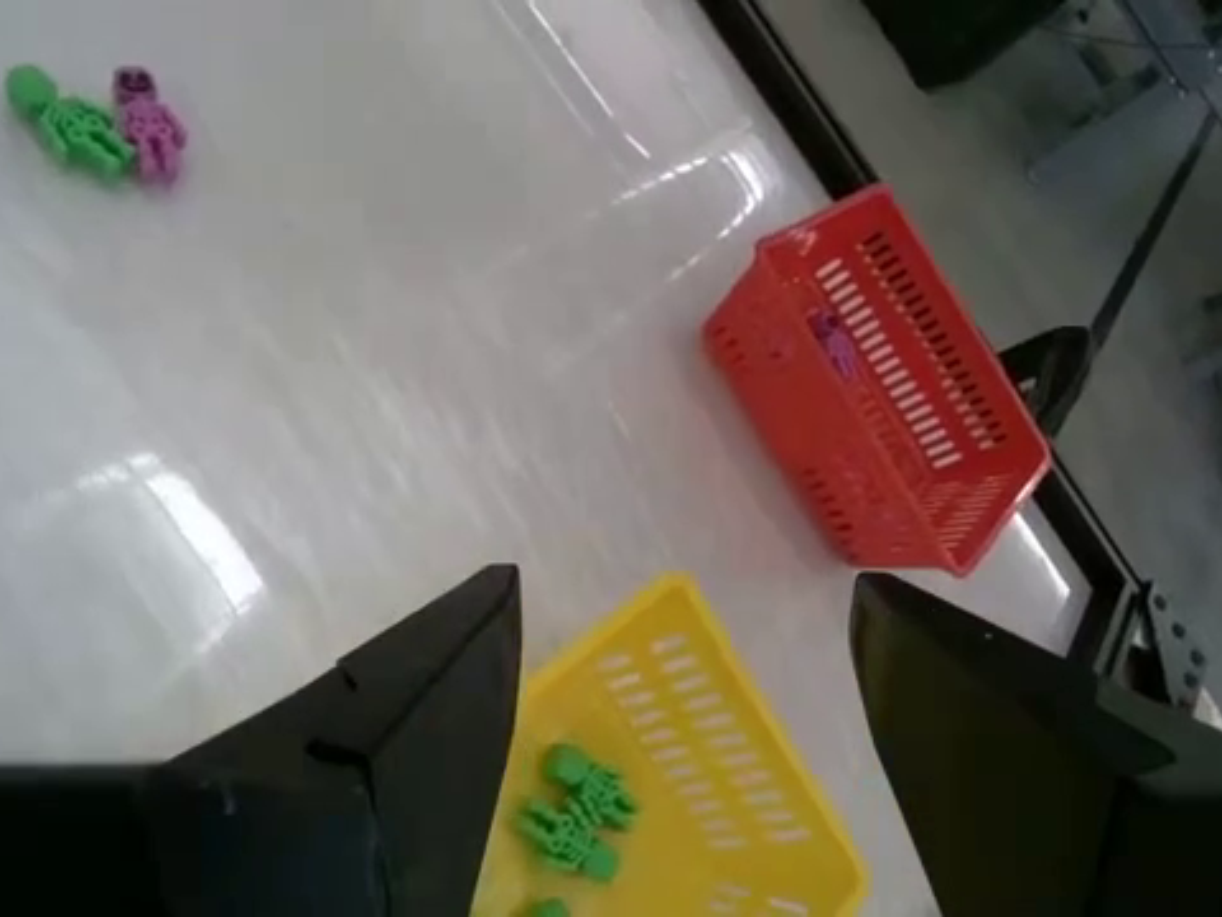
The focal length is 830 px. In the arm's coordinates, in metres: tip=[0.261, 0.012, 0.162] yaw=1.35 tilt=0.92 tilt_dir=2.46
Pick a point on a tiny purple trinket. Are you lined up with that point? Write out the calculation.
Tiny purple trinket: at (146, 123)
Where the gripper would land, going straight down: (369, 730)
Offset right in the picture ≈ -0.092 m
Offset up in the picture ≈ 0.167 m
Picture right, in the arm's axes = (cos(yaw), sin(yaw)) = (cos(1.35), sin(1.35)) = (0.219, 0.976)
Picture up, in the arm's axes = (-sin(yaw), cos(yaw)) = (-0.976, 0.219)
Move = offset right * picture right + offset up * picture up = -0.092 * (0.219, 0.976) + 0.167 * (-0.976, 0.219) = (-0.183, -0.053) m
Goal = tip + move = (0.261, 0.012) + (-0.183, -0.053) = (0.078, -0.041) m
Distance to move = sqrt((-0.183)^2 + (-0.053)^2) = 0.191 m
Lined up (within 0.02 m)? 0.191 >= 0.02, so no
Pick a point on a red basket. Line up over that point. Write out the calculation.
Red basket: at (849, 411)
Where the gripper would land, going straight down: (369, 730)
Offset right in the picture ≈ 0.156 m
Offset up in the picture ≈ 0.121 m
Picture right, in the arm's axes = (cos(yaw), sin(yaw)) = (cos(1.35), sin(1.35)) = (0.219, 0.976)
Picture up, in the arm's axes = (-sin(yaw), cos(yaw)) = (-0.976, 0.219)
Move = offset right * picture right + offset up * picture up = 0.156 * (0.219, 0.976) + 0.121 * (-0.976, 0.219) = (-0.084, 0.179) m
Goal = tip + move = (0.261, 0.012) + (-0.084, 0.179) = (0.177, 0.191) m
Distance to move = sqrt((-0.084)^2 + 0.179^2) = 0.198 m
Lined up to begin with (within 0.02 m)? 0.198 >= 0.02, so no
